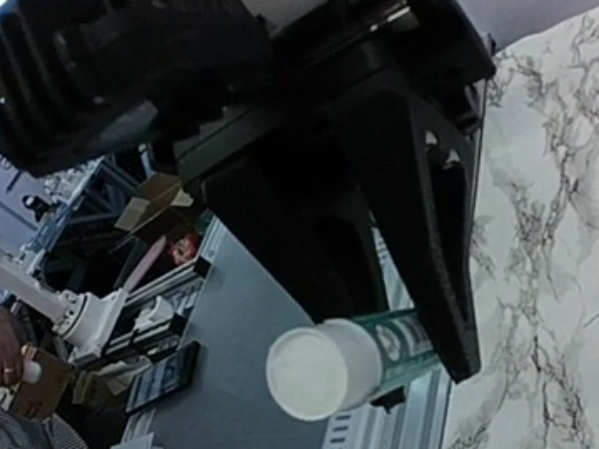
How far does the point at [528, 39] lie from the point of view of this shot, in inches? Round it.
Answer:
25 inches, roughly.
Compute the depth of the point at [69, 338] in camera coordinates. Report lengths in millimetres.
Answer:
1050 millimetres.
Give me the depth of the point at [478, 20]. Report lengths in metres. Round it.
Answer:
The camera is 0.72 metres from the point at [478, 20].
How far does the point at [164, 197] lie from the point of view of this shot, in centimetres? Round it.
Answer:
Its depth is about 311 centimetres.
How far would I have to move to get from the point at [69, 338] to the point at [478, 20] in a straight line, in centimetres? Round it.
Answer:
Roughly 91 centimetres.
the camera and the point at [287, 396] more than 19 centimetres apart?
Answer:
nope
